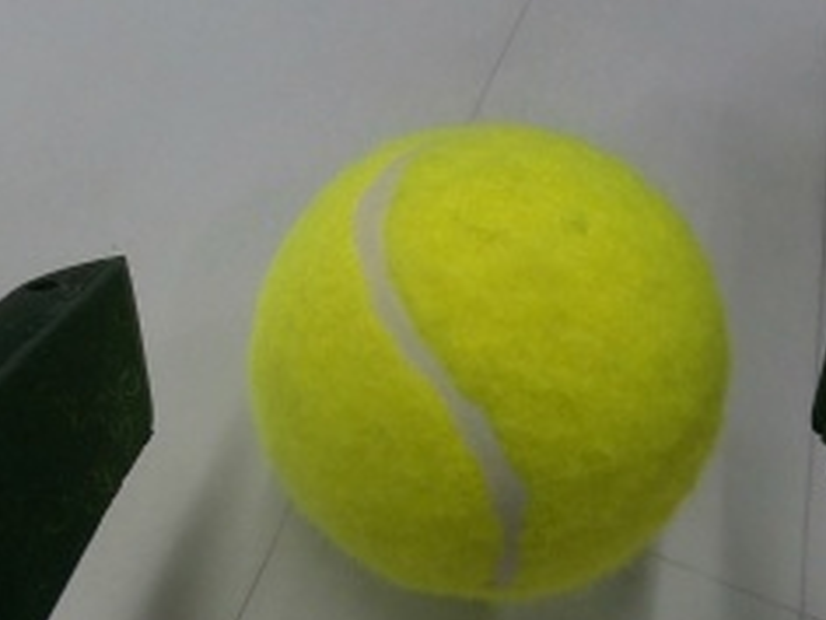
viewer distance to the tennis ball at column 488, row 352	3 in.
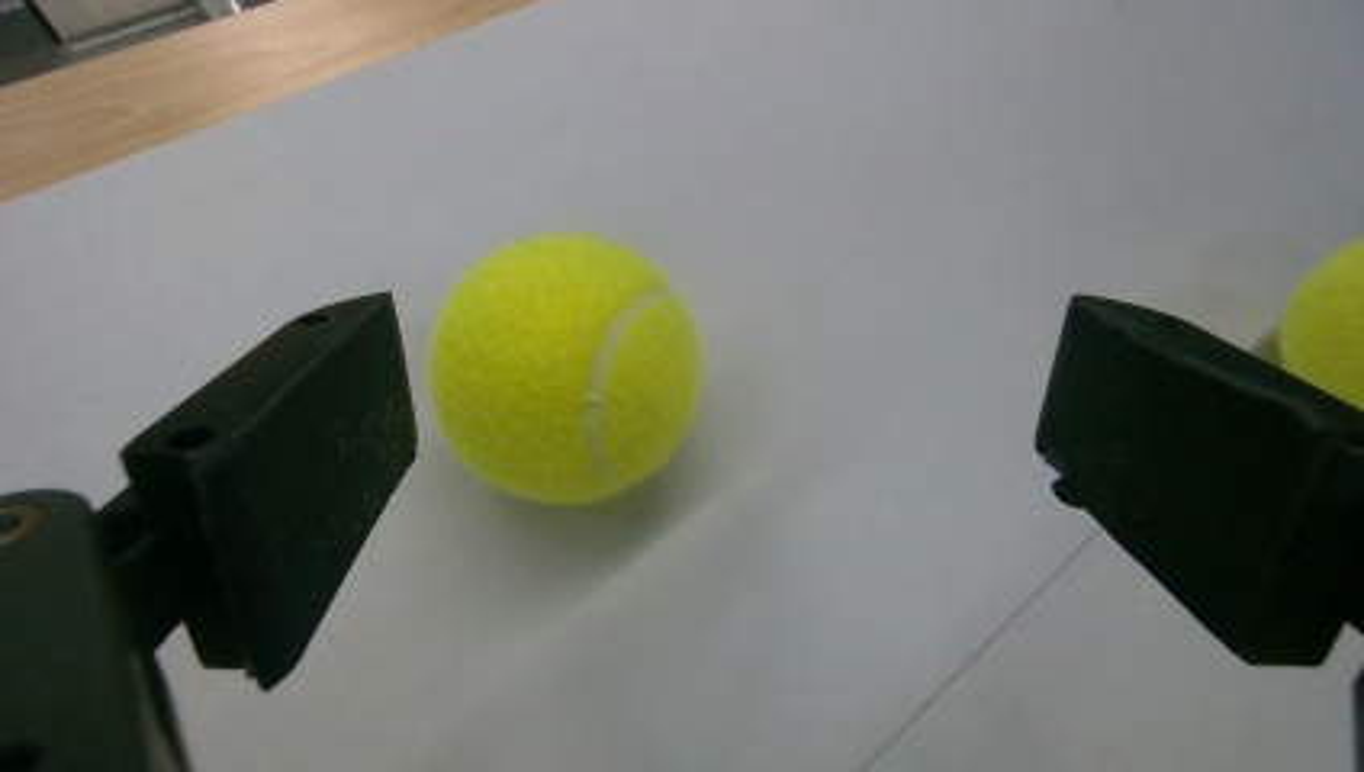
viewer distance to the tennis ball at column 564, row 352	6 in.
